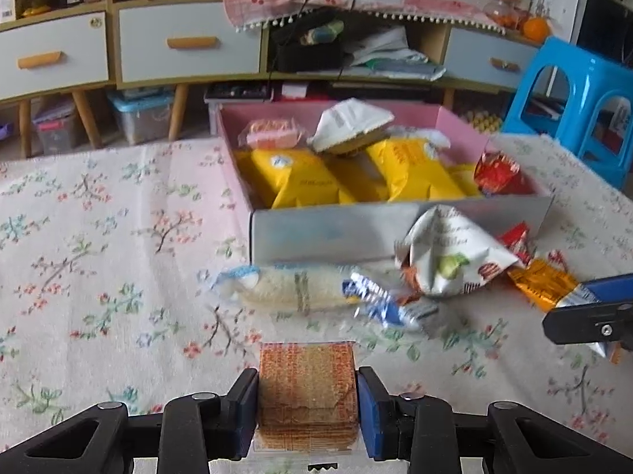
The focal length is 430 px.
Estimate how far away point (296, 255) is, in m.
0.277
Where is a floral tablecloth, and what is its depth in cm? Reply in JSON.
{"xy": [51, 279], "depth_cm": 25.9}
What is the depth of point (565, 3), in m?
1.099
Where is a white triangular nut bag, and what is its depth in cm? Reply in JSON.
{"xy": [448, 253], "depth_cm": 24.3}
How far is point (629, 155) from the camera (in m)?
1.037
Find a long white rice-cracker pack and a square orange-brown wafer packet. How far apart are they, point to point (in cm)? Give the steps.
Long white rice-cracker pack: at (293, 285), depth ≈ 24.5 cm
Square orange-brown wafer packet: at (308, 386), depth ≈ 13.3 cm
Gap across the image ≈ 3.0 cm
Depth gap = 24.5 − 13.3 = 11.2 cm
Total distance = √(gap across the image² + depth gap²) = √(3.0² + 11.2²) = 11.6 cm
